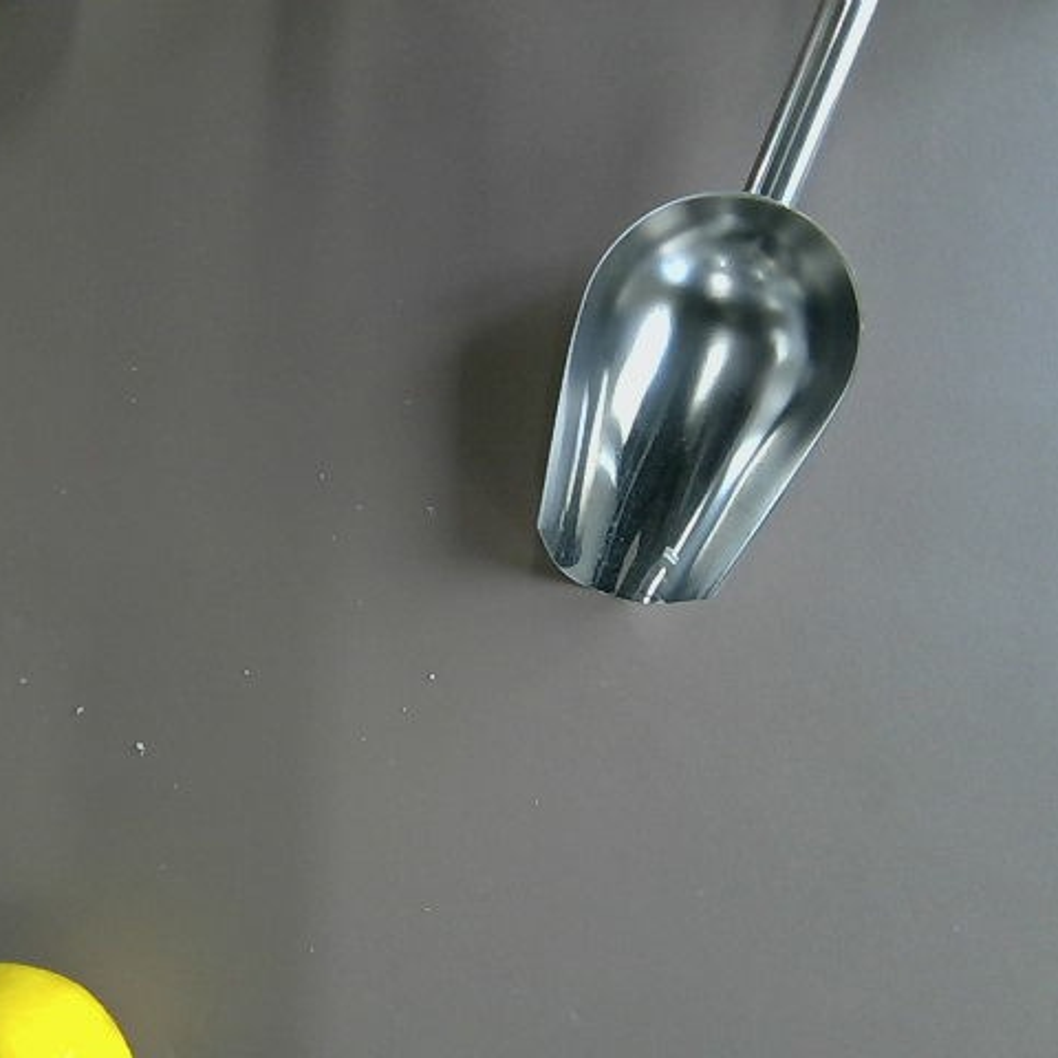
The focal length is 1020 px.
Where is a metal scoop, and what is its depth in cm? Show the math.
Location: (710, 358)
Edges: (604, 257), (858, 330)
Apparent size = sqrt((858 - 604)**2 + (330 - 257)**2) = 264 px
Actual size ~ 9.0 cm
Depth = focal length * actual size / apparent size = 1020 * 9.0 / 264 = 34.8 cm
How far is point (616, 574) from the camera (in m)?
0.381
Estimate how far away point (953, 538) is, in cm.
38.8
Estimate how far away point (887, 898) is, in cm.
38.4
